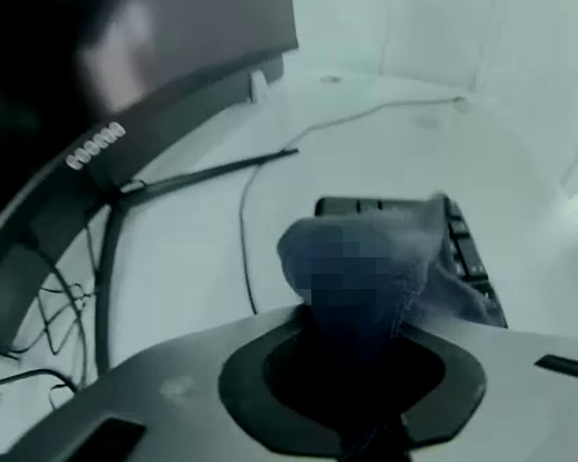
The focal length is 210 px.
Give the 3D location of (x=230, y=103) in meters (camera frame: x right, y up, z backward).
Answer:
(-0.116, 0.225, -0.340)

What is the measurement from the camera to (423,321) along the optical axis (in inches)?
2.78

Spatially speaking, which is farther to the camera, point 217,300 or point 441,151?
point 441,151

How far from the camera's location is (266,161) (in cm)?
24.6

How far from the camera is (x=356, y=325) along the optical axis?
7.5 centimetres

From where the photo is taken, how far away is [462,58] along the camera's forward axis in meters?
0.309

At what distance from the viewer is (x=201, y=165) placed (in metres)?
0.272

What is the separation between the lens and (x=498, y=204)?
149mm

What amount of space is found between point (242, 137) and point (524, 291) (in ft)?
1.246

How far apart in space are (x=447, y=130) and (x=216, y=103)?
38.5cm

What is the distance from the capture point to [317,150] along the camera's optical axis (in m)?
0.252

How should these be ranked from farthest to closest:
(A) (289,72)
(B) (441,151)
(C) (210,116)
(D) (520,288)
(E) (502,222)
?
(A) (289,72) > (C) (210,116) > (B) (441,151) > (E) (502,222) > (D) (520,288)

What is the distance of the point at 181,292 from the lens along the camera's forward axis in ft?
0.546

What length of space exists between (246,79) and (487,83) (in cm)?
63.0

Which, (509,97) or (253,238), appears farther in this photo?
(509,97)

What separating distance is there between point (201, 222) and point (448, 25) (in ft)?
2.268

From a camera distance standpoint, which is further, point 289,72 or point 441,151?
point 289,72

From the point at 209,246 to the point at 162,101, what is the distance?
12.7cm

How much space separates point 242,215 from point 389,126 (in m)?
0.250

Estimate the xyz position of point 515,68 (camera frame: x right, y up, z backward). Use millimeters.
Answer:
(572, 418, -235)

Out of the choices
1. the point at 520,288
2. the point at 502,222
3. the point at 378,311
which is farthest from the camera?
the point at 502,222

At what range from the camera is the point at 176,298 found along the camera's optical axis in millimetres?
164

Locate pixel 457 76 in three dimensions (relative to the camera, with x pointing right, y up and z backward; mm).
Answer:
(443, 421, -352)
